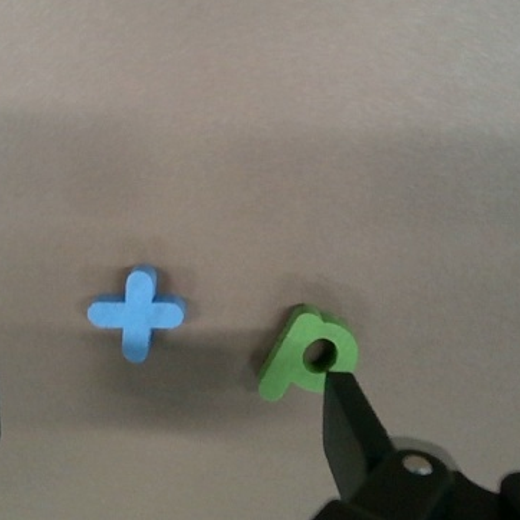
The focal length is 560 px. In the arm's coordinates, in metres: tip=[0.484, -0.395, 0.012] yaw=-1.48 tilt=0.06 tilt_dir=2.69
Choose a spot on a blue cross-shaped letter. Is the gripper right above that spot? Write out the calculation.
Blue cross-shaped letter: pixel (138, 312)
Spot straight below the gripper: (166, 371)
Error right in the picture ≈ -0.008 m
Error up in the picture ≈ 0.023 m
Picture right, in the arm's axes = (cos(yaw), sin(yaw)) = (cos(-1.48), sin(-1.48)) = (0.091, -0.996)
Picture up, in the arm's axes = (-sin(yaw), cos(yaw)) = (0.996, 0.091)
Move = error right × picture right + error up × picture up = -0.008 × (0.091, -0.996) + 0.023 × (0.996, 0.091) = (0.022, 0.010) m
New position = tip + move = (0.484, -0.395) + (0.022, 0.010) = (0.506, -0.385) m
Distance to move = √(0.022² + 0.010²) = 0.024 m
Lined up (within 0.02 m)? 0.024 ≥ 0.02, so no
